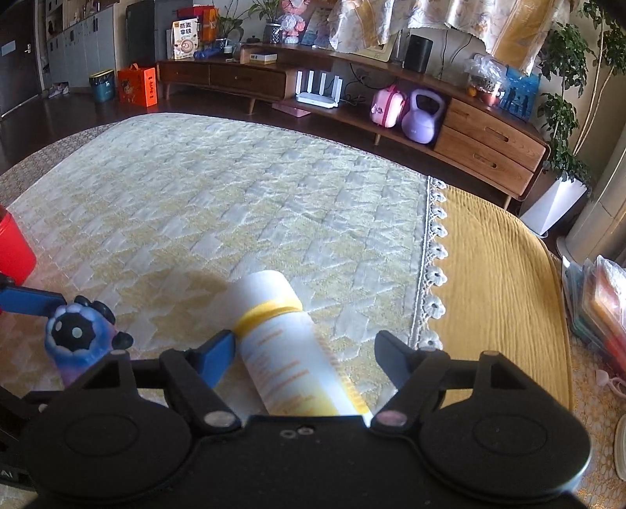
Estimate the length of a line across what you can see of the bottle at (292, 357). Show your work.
Real span ≈ 4.1 cm
Endpoints: (253, 383), (322, 339)
Span in the image = √((322 - 253)² + (383 - 339)²) = 82 px
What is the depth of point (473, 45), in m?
0.98
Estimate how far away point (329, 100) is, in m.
1.42
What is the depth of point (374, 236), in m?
0.26
